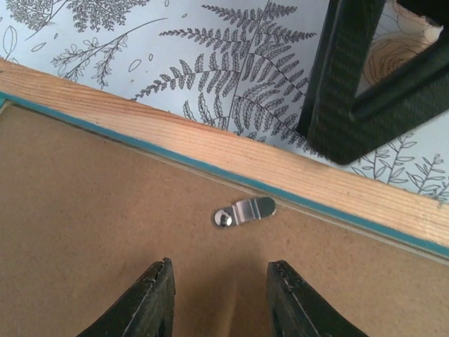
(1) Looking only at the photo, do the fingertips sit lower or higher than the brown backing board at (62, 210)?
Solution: Lower.
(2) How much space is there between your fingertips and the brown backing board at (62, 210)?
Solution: About 6.9 cm.
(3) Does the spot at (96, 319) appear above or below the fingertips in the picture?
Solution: Below.
